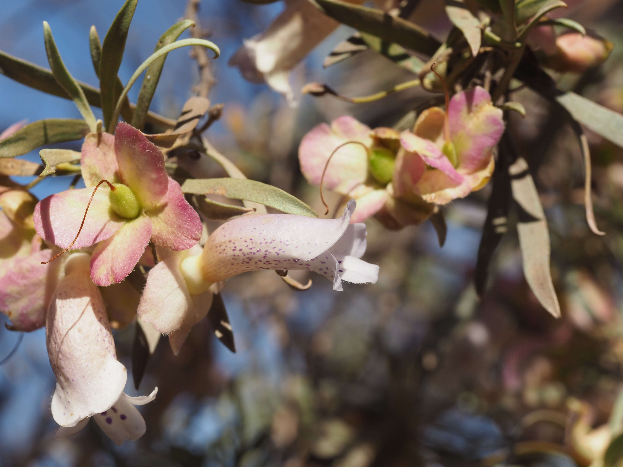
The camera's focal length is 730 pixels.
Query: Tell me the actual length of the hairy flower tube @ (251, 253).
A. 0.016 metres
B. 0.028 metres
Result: B. 0.028 metres
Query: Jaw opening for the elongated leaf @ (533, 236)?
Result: 0.004 metres
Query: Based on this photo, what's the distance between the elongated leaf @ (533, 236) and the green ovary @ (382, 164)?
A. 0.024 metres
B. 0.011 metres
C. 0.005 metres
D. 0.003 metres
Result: A. 0.024 metres
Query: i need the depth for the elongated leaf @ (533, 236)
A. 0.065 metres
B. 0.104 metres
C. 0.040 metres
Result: B. 0.104 metres
